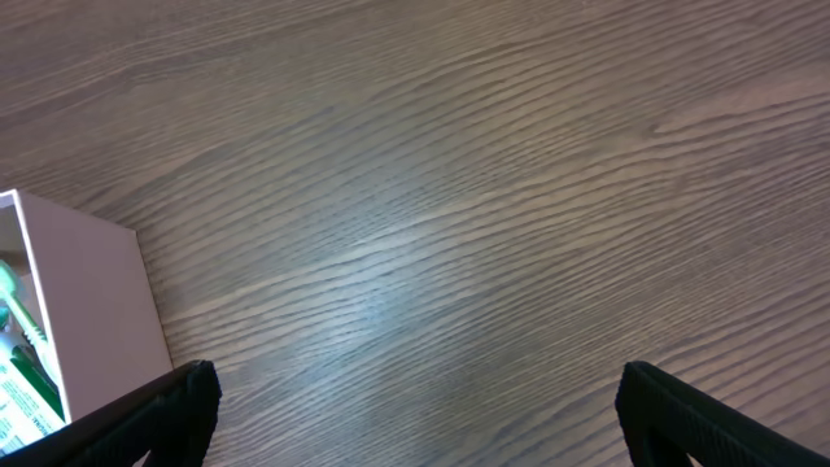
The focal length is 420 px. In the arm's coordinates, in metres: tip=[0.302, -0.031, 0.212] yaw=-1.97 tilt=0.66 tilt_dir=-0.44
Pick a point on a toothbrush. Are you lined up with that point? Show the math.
Toothbrush: at (33, 332)
Going straight down, the gripper lands at: (403, 347)
Gap right in the picture ≈ -0.240 m
Gap up in the picture ≈ 0.010 m
Picture right, in the arm's axes = (cos(yaw), sin(yaw)) = (cos(-1.97), sin(-1.97)) = (-0.389, -0.921)
Picture up, in the arm's axes = (-sin(yaw), cos(yaw)) = (0.921, -0.389)
Move = gap right * picture right + gap up * picture up = -0.240 * (-0.389, -0.921) + 0.010 * (0.921, -0.389) = (0.103, 0.217) m
Goal = tip + move = (0.302, -0.031) + (0.103, 0.217) = (0.405, 0.186) m
Distance to move = sqrt(0.103^2 + 0.217^2) = 0.240 m
Lined up (within 0.02 m)? 0.240 >= 0.02, so no
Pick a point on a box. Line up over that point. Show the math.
Box: at (70, 253)
Going straight down, the gripper lands at: (403, 347)
Gap right in the picture ≈ -0.198 m
Gap up in the picture ≈ 0.056 m
Picture right, in the arm's axes = (cos(yaw), sin(yaw)) = (cos(-1.97), sin(-1.97)) = (-0.389, -0.921)
Picture up, in the arm's axes = (-sin(yaw), cos(yaw)) = (0.921, -0.389)
Move = gap right * picture right + gap up * picture up = -0.198 * (-0.389, -0.921) + 0.056 * (0.921, -0.389) = (0.129, 0.161) m
Goal = tip + move = (0.302, -0.031) + (0.129, 0.161) = (0.431, 0.130) m
Distance to move = sqrt(0.129^2 + 0.161^2) = 0.206 m
Lined up to begin with (within 0.02 m)? 0.206 >= 0.02, so no
